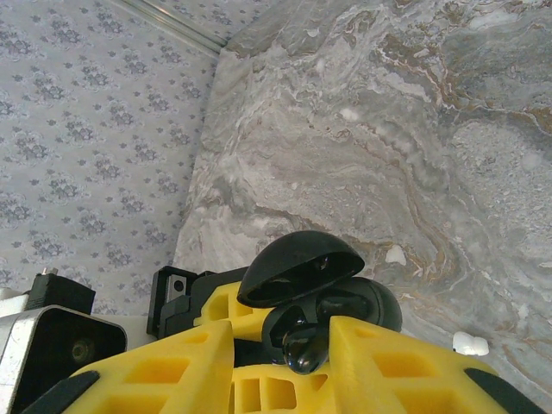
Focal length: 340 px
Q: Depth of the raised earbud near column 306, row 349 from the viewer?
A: ~0.10 metres
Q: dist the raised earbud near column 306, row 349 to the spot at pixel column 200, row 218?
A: ~0.58 metres
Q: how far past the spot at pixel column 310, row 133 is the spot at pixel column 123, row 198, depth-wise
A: ~0.25 metres
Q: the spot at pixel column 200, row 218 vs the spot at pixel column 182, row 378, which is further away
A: The spot at pixel column 200, row 218
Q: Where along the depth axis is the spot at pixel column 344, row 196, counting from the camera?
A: ~0.38 metres
